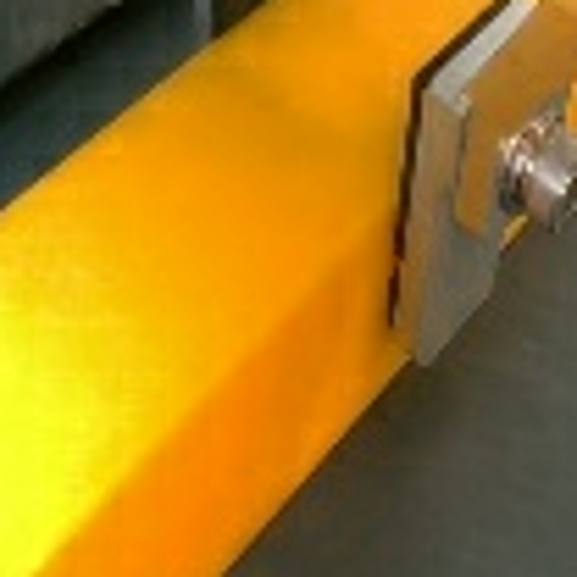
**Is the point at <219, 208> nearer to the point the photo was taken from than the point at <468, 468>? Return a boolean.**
True

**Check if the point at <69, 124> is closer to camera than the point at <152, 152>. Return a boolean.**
False

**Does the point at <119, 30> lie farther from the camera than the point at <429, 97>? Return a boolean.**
True

